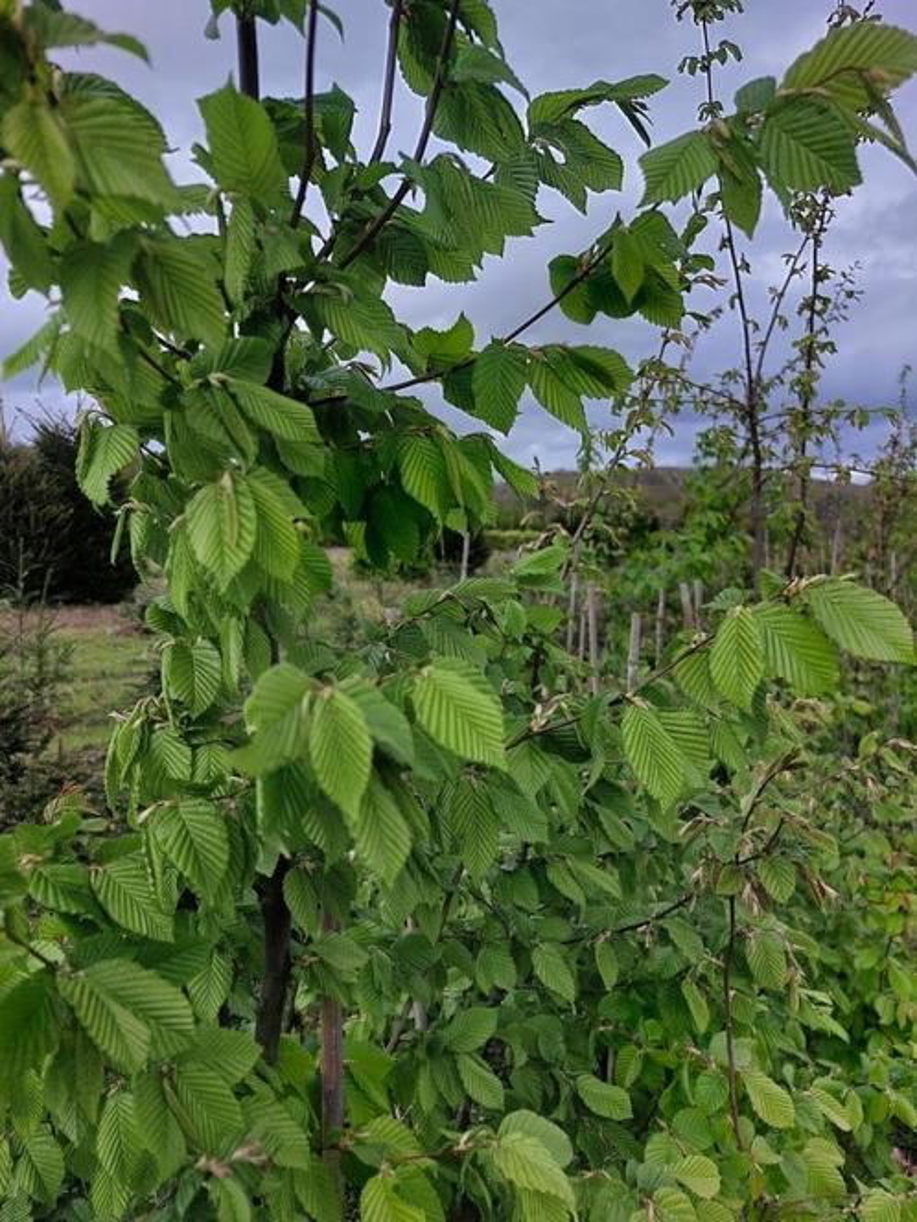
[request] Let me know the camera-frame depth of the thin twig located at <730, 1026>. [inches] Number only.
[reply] 50.8
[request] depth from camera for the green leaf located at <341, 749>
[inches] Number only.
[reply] 33.0
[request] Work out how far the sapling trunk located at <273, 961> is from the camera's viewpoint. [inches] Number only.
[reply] 42.2
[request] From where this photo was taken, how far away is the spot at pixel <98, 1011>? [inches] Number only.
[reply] 34.8
